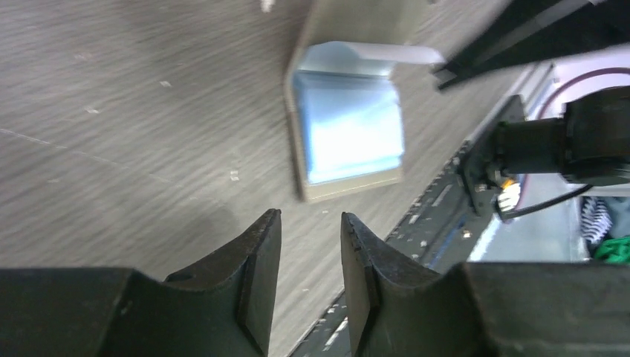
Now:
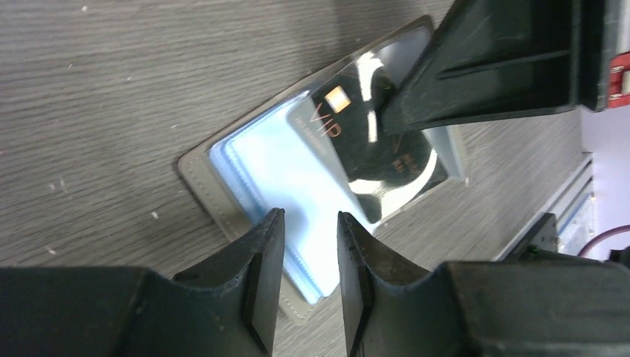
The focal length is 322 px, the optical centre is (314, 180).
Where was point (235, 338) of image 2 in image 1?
on the gripper
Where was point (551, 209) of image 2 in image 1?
[517, 92]
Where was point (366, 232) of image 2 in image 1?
on the gripper
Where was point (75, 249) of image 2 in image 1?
[111, 109]
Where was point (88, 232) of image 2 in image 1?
[118, 95]
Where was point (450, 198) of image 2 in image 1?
[418, 79]
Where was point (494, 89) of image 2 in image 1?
out of view
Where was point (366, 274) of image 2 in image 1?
on the gripper
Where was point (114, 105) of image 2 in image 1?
out of view
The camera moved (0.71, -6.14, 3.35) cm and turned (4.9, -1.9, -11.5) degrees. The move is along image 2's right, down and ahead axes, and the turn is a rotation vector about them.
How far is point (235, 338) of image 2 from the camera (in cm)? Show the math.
Same point in image 1: it moves with the camera, so can't triangulate
Depth by eye: about 6.3 cm
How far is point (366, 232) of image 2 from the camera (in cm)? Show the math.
Same point in image 1: it moves with the camera, so can't triangulate
Depth by eye: about 11.2 cm
